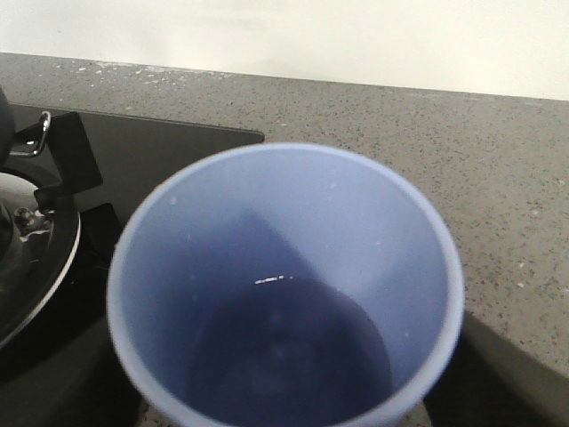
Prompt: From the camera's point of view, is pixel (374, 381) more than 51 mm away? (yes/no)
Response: yes

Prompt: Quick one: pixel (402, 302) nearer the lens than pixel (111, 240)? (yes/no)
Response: yes

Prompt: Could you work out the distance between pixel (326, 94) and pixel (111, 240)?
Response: 219 mm

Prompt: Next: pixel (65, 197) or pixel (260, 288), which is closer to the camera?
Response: pixel (260, 288)

